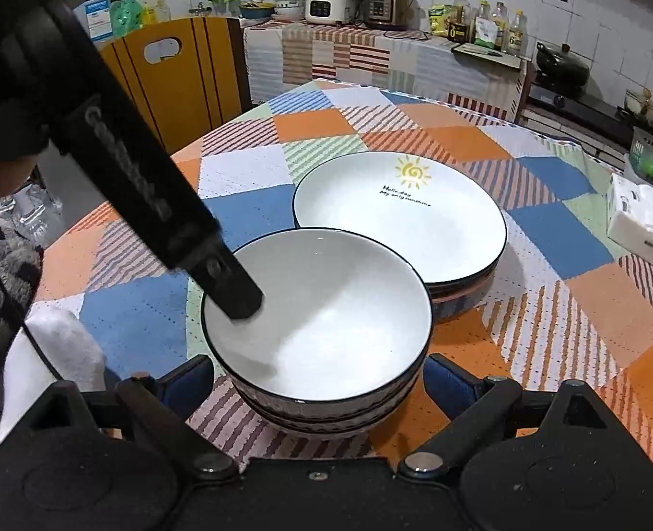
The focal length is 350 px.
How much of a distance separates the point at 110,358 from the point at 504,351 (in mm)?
335

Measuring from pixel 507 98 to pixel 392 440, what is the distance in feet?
4.564

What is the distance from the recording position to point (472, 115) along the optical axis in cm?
65.0

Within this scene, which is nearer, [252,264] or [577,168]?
[252,264]

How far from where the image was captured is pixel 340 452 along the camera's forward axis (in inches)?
8.45

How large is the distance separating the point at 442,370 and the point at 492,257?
198 millimetres

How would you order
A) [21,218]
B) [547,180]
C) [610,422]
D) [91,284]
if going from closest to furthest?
[610,422], [91,284], [547,180], [21,218]

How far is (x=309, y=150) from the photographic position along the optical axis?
0.510 m

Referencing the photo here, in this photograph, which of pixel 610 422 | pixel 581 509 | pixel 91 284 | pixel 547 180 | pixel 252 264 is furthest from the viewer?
pixel 547 180

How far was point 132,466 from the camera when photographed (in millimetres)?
49

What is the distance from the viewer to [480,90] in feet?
3.959

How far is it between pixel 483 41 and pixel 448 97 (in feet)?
1.372

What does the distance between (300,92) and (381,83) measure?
0.845 metres

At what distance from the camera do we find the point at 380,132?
56.0 cm

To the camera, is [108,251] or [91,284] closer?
[91,284]

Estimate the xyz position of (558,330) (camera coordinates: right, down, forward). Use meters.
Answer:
(0.218, 0.059, 0.281)

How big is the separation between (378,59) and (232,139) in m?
1.103

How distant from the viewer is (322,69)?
1481 millimetres

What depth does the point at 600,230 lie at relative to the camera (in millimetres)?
393

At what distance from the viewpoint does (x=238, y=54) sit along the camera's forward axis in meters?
0.742

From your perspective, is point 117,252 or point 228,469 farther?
point 117,252

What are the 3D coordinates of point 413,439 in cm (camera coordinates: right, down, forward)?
(6.1, 11.9, 22.1)

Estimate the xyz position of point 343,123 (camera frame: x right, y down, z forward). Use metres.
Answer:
(0.030, -0.245, 0.584)
